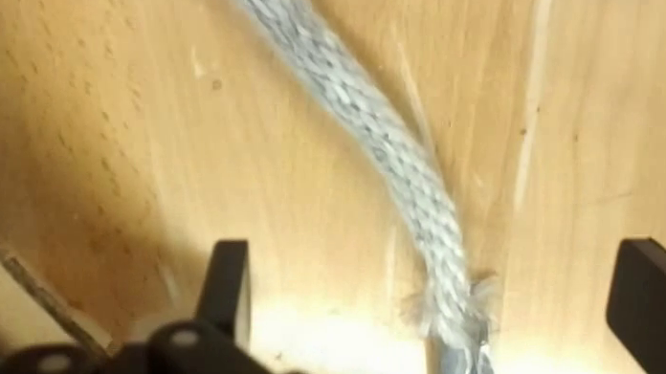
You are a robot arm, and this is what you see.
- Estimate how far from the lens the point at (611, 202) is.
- about 26.0cm
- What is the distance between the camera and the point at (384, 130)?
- about 23.7cm
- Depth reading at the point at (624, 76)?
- about 24.4cm
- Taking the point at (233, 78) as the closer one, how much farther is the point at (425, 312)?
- about 3.8cm
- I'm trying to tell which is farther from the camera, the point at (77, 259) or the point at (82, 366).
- the point at (77, 259)
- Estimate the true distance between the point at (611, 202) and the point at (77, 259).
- about 19.6cm
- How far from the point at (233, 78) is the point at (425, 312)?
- about 11.5cm
